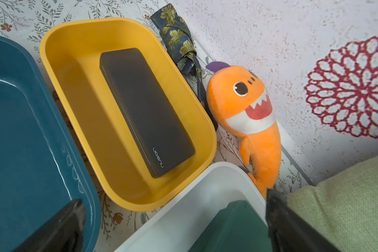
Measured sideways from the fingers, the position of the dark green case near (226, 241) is 5.9cm to the right.
